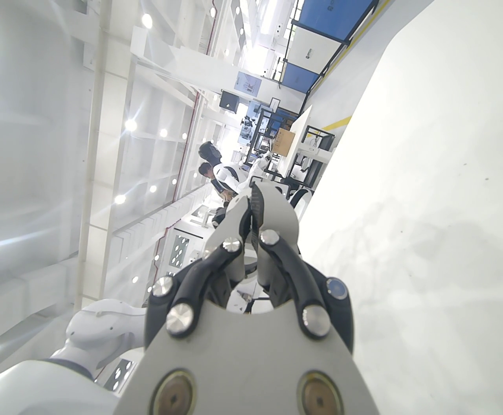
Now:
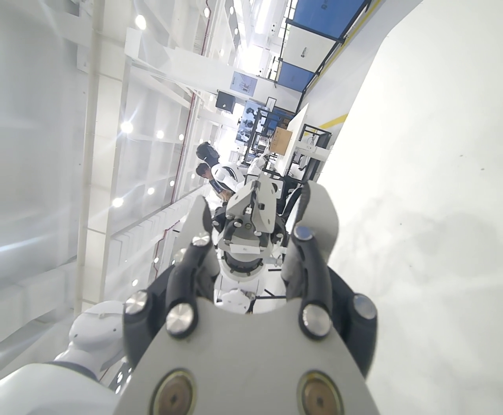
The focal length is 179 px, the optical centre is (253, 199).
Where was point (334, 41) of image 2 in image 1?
[339, 43]
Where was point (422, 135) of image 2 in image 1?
[426, 141]
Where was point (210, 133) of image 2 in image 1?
[213, 133]
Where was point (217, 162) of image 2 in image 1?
[220, 162]
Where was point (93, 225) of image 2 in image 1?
[95, 222]
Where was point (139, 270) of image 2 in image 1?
[140, 267]
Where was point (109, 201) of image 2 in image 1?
[112, 198]
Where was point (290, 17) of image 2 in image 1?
[296, 18]
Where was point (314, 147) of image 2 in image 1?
[316, 149]
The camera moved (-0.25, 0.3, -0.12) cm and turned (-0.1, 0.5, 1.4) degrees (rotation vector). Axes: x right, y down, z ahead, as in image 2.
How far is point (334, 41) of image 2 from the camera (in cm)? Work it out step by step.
Match in image 1: (339, 43)
Lens distortion: small
Without the rotation = (339, 43) rotated by (0.1, -0.5, -1.4) degrees = (333, 41)
Shift in x = 333 − 334 = -1 px, too small to triangulate
Depth ≈ 286.4 cm
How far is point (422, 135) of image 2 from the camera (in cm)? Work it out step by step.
Match in image 1: (426, 141)
Lens distortion: small
Without the rotation = (426, 141) rotated by (0.1, -0.5, -1.4) degrees = (422, 137)
Shift in y = 137 − 135 = 2 px, too small to triangulate
Depth ≈ 24.1 cm
